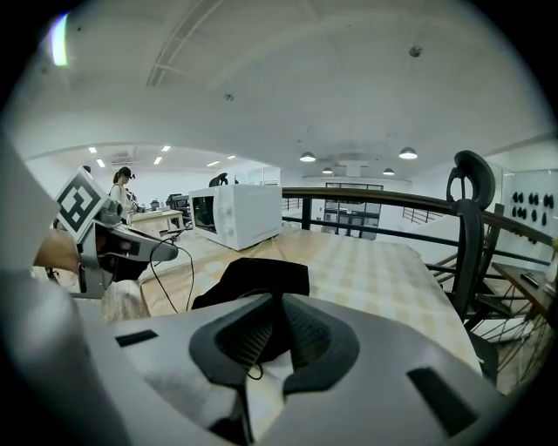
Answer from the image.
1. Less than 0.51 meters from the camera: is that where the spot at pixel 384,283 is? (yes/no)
yes
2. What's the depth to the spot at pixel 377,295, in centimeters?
24.9 centimeters
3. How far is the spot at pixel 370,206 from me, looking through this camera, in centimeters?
562.8 centimeters
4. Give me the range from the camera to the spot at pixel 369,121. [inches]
99.1 inches
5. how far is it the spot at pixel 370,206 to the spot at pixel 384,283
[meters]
6.877 meters
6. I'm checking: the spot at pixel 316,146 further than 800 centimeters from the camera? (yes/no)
no
